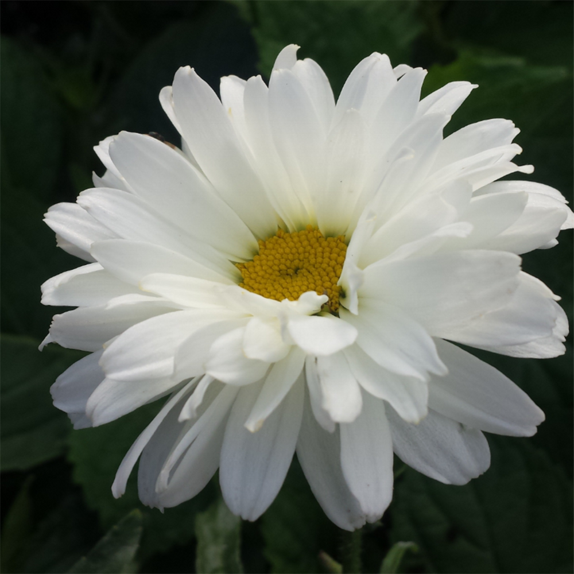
**Question:** What's the range from the camera to the yellow disc floret located at (297, 266)? (in mm) Format: JSON
**Answer:** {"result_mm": 181}

